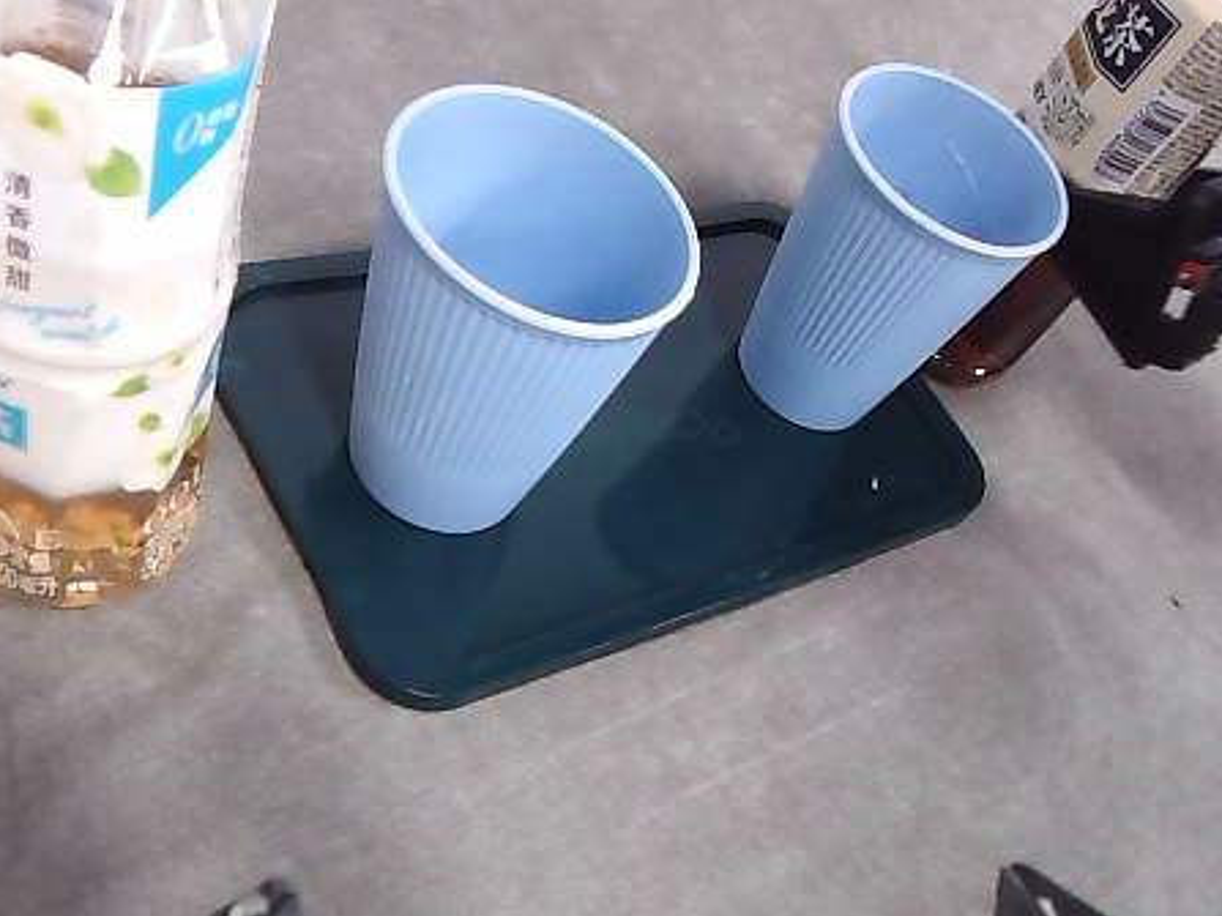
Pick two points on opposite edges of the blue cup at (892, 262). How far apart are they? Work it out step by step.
Real span ≈ 7.1 cm
Edge pixels: (812, 175), (955, 330)
Apparent span = √((955 - 812)² + (330 - 175)²) = 211 px
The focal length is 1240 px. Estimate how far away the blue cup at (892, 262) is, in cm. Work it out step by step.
Distance from the camera = focal length × real span / apparent span = 1240 × 7.1 / 211 = 41.7 cm
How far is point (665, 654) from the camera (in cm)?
39.8
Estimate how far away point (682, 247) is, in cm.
33.1
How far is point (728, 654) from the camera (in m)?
0.408
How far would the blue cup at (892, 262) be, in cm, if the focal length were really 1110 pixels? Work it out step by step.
Distance from the camera = focal length × real span / apparent span = 1110 × 7.1 / 211 = 37.4 cm
